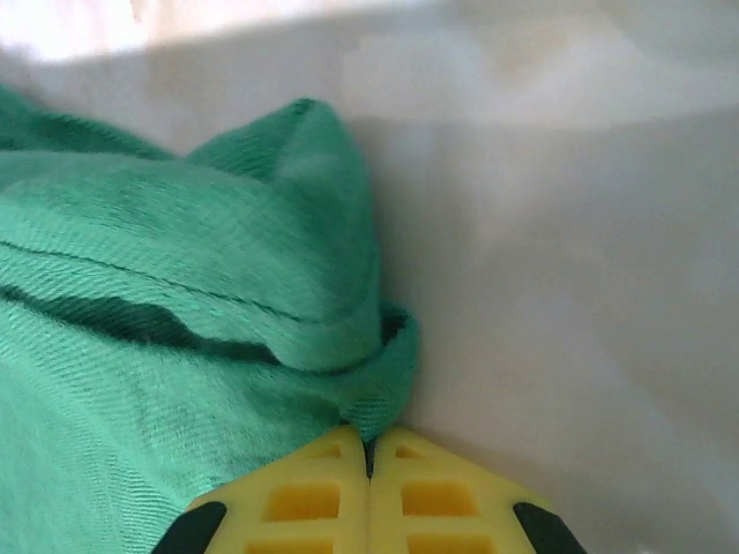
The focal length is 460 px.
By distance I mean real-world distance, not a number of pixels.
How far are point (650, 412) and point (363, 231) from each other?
0.055m

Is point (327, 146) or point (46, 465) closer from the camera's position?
point (327, 146)

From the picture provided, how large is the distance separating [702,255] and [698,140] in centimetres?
1.6

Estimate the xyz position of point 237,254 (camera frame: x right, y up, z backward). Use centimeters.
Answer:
(-2.2, 0.5, -7.7)

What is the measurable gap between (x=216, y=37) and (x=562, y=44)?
0.244ft

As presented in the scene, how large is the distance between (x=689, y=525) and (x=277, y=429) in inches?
2.71

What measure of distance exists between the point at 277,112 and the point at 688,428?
9.0 centimetres

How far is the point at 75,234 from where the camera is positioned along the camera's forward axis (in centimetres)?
8.5

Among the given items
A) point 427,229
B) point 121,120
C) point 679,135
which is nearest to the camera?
point 679,135

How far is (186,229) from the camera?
0.259 ft

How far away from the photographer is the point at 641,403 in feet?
0.228

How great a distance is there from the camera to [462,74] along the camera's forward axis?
0.247ft

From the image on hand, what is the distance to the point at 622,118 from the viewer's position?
6.5 centimetres

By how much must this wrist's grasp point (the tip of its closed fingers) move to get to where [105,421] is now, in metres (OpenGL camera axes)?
(-0.058, 0.005, -0.005)

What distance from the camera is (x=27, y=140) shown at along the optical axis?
127 mm

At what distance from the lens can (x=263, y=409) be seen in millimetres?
84

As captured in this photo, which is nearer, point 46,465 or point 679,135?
point 679,135

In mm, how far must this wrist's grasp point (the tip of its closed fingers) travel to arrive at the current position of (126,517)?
76

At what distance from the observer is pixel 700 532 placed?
0.068 meters

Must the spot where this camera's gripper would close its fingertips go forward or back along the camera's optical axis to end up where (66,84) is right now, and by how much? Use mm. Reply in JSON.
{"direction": "forward", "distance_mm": 41}

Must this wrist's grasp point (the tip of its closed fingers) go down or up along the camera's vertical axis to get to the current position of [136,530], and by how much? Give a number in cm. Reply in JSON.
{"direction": "down", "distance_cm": 3.1}

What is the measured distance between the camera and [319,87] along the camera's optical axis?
0.295ft

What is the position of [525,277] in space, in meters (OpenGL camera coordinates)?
(0.026, 0.001, -0.075)

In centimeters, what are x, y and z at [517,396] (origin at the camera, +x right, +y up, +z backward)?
(2.6, -2.0, -7.9)

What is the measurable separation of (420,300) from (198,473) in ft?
0.192

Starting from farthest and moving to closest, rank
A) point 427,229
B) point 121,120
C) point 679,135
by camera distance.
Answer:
point 121,120
point 427,229
point 679,135

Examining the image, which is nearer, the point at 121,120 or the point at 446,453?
the point at 446,453
